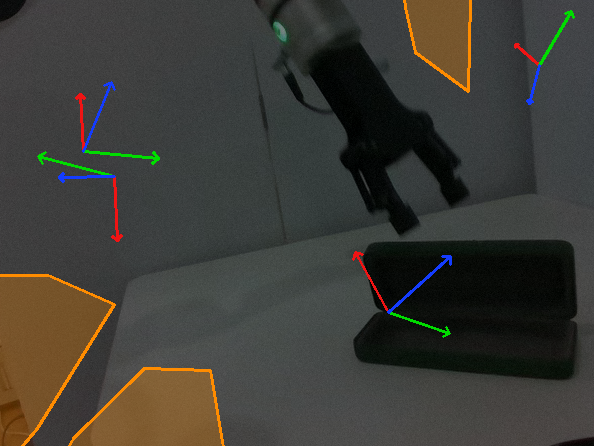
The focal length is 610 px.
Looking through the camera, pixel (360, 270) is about 72.8 cm away.
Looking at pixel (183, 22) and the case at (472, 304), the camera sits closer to the case at (472, 304).
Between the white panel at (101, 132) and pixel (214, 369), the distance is 40.4 cm.
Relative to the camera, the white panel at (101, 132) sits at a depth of 79.8 cm.
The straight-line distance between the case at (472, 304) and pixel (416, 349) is 6.6 cm.
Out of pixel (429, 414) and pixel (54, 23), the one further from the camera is pixel (54, 23).
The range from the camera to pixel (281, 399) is 47.5 cm.
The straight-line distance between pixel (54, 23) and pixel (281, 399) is 54.8 cm.
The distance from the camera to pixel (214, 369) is 53.5 cm.
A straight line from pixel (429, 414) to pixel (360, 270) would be 30.7 cm long.
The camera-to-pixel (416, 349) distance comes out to 49.1 cm.
